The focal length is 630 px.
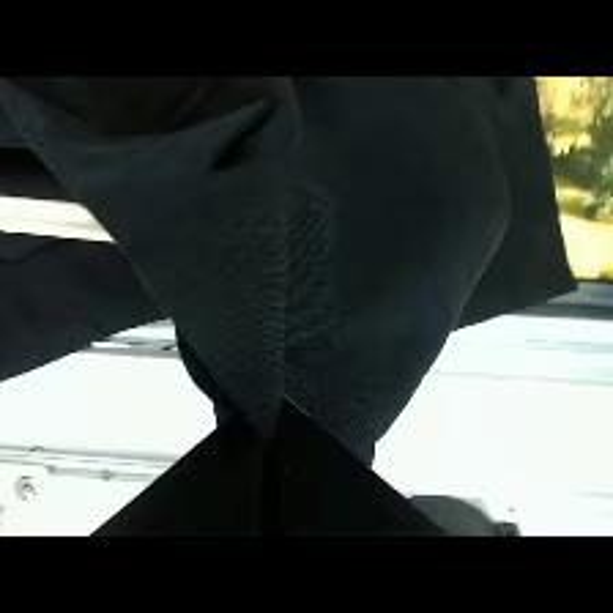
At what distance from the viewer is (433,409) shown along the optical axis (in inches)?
17.21

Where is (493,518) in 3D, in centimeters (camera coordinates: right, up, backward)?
(16.5, -12.9, -45.5)

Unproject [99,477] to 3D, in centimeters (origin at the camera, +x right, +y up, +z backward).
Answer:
(-12.5, -10.4, -47.5)

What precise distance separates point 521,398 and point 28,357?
0.34 meters

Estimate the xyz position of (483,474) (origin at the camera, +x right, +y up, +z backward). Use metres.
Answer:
(0.155, -0.096, -0.447)

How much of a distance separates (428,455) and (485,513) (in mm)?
61

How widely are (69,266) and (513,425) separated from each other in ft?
1.06

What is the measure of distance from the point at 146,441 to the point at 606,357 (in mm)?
322

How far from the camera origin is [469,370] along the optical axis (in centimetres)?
42.7

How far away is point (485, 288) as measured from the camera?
0.41 meters

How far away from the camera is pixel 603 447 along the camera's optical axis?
1.417ft

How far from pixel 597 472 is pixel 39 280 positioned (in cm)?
40.8

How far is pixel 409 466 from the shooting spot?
0.45 metres

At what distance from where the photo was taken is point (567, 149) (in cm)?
38.8

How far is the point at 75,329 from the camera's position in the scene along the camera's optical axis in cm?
44.0

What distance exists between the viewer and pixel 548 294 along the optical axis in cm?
40.2

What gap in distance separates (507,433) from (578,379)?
0.06 meters

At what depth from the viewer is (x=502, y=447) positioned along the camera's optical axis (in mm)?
440
